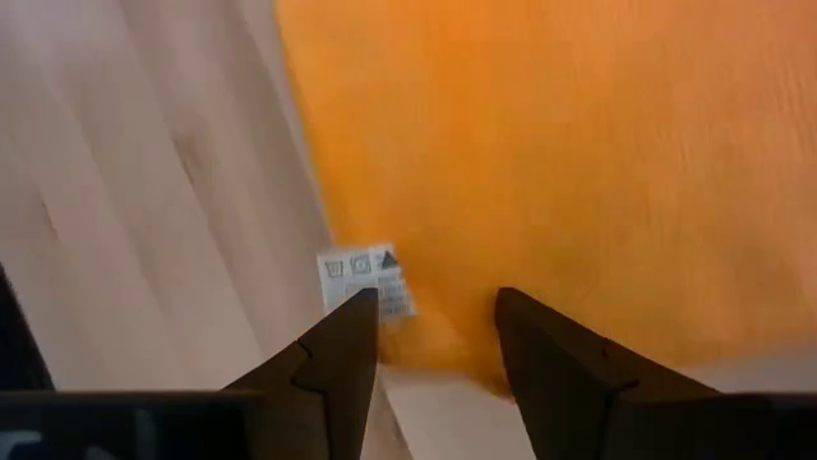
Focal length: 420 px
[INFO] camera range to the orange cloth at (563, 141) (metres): 0.105
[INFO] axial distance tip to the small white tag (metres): 0.021
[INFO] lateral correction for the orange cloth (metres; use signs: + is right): +0.029
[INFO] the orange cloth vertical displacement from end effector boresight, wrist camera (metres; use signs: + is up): +0.040
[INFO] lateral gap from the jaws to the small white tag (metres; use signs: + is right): -0.028
